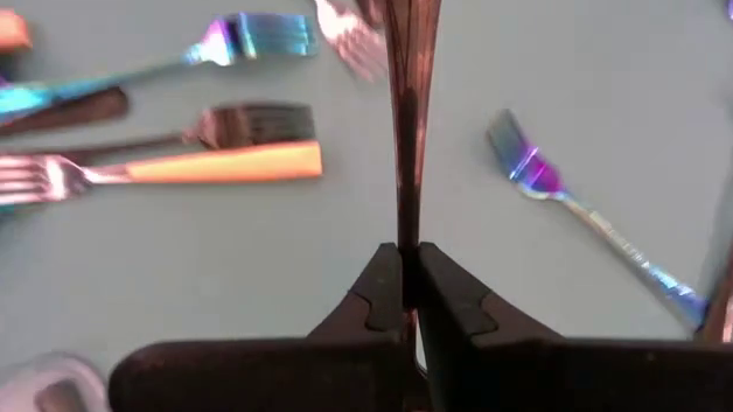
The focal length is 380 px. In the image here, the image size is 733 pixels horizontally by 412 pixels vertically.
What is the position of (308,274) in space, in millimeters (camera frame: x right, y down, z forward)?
(-36, 42, 235)

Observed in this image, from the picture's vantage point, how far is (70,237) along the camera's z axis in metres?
0.224

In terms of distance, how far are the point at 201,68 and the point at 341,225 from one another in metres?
0.133

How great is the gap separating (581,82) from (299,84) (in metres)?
0.192

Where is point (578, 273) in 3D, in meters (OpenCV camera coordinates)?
(0.140, 0.045, 0.250)

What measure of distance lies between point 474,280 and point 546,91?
0.222 m

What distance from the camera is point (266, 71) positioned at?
24.2 cm

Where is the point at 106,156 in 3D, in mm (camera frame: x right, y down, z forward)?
(-157, -30, 228)

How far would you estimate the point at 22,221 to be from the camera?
0.729ft

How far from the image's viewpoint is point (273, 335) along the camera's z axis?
0.755ft

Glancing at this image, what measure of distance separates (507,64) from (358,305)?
238 millimetres

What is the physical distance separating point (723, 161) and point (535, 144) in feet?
0.454

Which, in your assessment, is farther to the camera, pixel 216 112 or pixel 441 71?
pixel 441 71

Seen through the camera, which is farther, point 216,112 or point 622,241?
point 622,241

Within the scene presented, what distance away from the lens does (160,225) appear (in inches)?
9.02

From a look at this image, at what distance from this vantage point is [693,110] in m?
0.266

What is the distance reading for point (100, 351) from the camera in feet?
0.724

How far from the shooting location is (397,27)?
0.289 ft

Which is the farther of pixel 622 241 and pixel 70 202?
pixel 622 241

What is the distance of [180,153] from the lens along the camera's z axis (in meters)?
0.231

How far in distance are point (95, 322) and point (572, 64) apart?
0.347m
